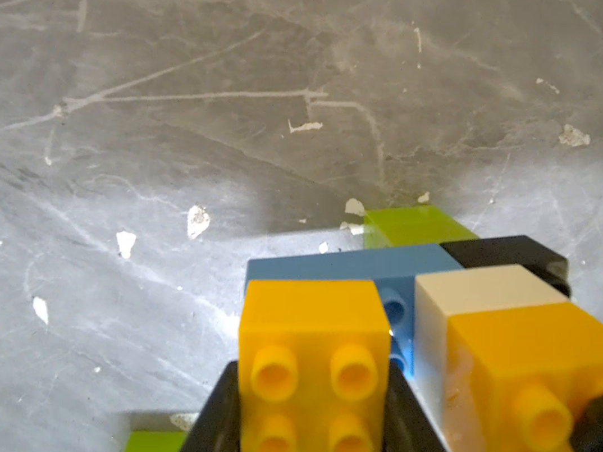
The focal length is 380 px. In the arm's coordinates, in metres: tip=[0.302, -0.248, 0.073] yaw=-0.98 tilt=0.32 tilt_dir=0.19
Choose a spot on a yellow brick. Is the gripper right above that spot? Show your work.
Yellow brick: at (311, 310)
Where the gripper would land: (305, 383)
Error right in the image ~ 0.000 m
Error up in the image ~ 0.022 m
Image right, in the arm's axes = (cos(yaw), sin(yaw)) = (cos(-0.98), sin(-0.98)) = (0.557, -0.830)
Image up, in the arm's axes = (-sin(yaw), cos(yaw)) = (0.830, 0.557)
Move = error right * image right + error up * image up = 0.000 * (0.557, -0.830) + 0.022 * (0.830, 0.557) = (0.018, 0.012) m
New position = tip + move = (0.302, -0.248) + (0.018, 0.012) = (0.320, -0.236) m
Distance to move = sqrt(0.018**2 + 0.012**2) = 0.022 m
Lined up (within 0.02 m)? 0.022 >= 0.02, so no
